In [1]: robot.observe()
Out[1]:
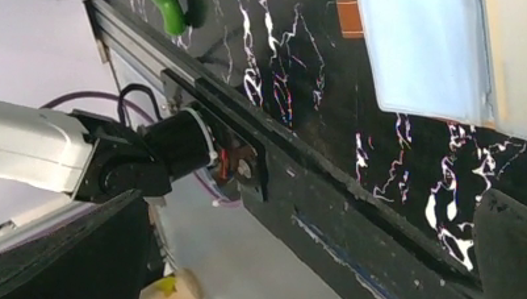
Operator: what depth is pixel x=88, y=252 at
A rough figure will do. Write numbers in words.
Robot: Eleven centimetres.
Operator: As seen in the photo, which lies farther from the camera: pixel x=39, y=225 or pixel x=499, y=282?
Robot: Pixel x=39, y=225.
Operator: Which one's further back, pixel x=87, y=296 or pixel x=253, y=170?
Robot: Pixel x=253, y=170.
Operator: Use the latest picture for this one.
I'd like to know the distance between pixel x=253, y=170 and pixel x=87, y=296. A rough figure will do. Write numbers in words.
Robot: Forty-three centimetres.
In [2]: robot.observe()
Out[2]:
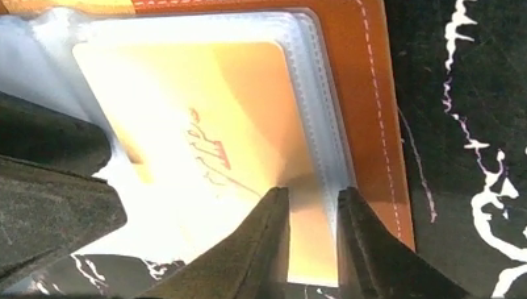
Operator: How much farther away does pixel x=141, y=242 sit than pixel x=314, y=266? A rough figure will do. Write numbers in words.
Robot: Three centimetres.
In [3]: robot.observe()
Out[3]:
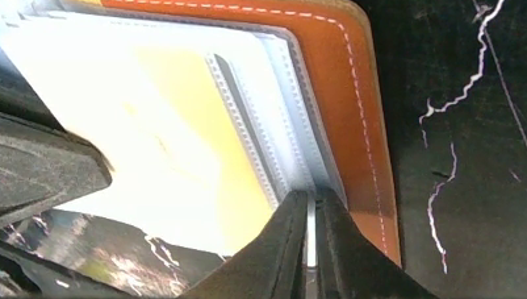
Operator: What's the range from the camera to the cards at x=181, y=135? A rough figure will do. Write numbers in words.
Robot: Fourteen centimetres.
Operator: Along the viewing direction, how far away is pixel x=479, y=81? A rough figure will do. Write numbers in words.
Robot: Ten centimetres.
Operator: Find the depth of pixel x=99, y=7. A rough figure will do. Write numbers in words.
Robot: Thirteen centimetres.
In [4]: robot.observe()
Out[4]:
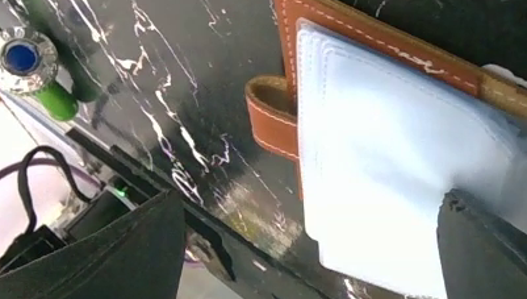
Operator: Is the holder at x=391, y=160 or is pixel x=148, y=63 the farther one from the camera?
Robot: Pixel x=148, y=63.
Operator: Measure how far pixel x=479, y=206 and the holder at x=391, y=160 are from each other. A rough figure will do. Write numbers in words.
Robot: Three centimetres.
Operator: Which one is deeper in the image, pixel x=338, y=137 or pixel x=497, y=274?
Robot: Pixel x=338, y=137.
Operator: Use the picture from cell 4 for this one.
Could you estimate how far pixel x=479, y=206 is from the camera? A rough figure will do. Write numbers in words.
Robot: Thirteen centimetres.
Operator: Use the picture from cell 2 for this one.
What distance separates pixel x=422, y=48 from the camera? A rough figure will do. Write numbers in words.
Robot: Twelve centimetres.
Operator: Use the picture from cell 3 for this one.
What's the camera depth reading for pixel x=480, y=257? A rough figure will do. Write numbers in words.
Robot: Fourteen centimetres.
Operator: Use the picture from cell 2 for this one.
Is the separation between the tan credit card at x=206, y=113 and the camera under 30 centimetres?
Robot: Yes.
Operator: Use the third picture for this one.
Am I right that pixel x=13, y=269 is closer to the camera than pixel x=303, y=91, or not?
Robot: No.
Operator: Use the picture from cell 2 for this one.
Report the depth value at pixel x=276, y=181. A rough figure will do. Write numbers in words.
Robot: Fifteen centimetres.
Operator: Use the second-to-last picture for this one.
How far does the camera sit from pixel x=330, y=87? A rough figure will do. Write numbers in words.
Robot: Eleven centimetres.
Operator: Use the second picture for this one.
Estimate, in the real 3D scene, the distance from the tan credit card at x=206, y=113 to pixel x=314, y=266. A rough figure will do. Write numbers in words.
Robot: Six centimetres.
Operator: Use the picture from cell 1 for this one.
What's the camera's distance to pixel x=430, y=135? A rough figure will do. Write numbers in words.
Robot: Thirty-one centimetres.
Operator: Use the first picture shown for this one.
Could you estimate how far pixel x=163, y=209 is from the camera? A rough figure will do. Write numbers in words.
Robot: Ninety-nine centimetres.
